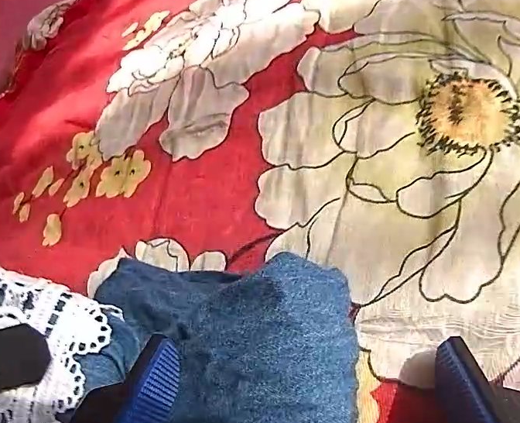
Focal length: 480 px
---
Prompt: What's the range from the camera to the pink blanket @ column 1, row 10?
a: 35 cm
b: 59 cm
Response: b

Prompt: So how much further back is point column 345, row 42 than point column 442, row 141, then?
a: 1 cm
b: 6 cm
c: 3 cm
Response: b

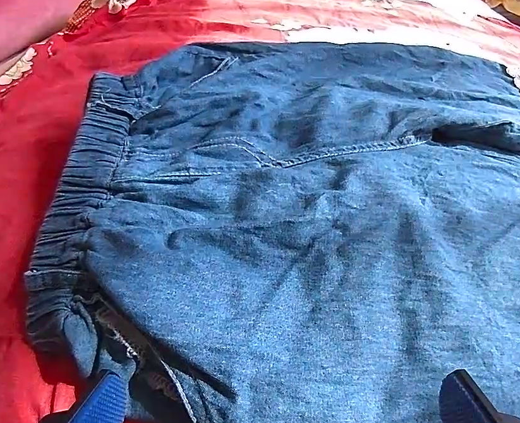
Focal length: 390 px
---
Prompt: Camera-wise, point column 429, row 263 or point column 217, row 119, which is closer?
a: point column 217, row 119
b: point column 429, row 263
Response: b

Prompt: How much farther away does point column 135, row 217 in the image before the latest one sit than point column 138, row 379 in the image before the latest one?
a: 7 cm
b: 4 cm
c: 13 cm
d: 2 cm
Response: c

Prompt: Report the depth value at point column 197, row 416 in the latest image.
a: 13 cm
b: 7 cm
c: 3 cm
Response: a

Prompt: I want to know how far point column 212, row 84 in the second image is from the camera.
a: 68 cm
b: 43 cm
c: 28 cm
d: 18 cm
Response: c

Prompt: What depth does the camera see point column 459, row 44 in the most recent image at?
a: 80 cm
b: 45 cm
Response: b

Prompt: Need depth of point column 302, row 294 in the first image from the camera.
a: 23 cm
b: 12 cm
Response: b

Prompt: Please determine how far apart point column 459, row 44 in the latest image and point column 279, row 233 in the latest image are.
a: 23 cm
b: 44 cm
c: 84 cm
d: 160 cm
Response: b

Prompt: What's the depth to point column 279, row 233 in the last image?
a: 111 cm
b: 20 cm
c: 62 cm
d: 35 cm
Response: b

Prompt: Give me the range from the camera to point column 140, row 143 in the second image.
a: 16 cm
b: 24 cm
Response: b

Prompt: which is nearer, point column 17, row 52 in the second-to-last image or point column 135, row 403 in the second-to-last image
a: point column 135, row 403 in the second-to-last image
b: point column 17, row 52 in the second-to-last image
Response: a

